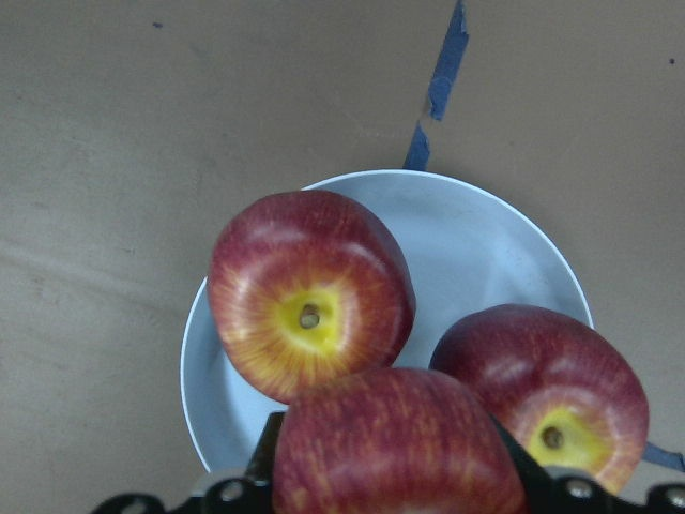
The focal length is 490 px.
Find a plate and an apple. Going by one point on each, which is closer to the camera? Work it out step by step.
Plate: pixel (476, 256), depth ≈ 22.2 cm
Apple: pixel (310, 293), depth ≈ 16.1 cm
Depths: 16.1 < 22.2
Closer: apple
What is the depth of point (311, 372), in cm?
16.3
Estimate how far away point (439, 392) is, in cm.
12.0
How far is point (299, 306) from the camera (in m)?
0.16
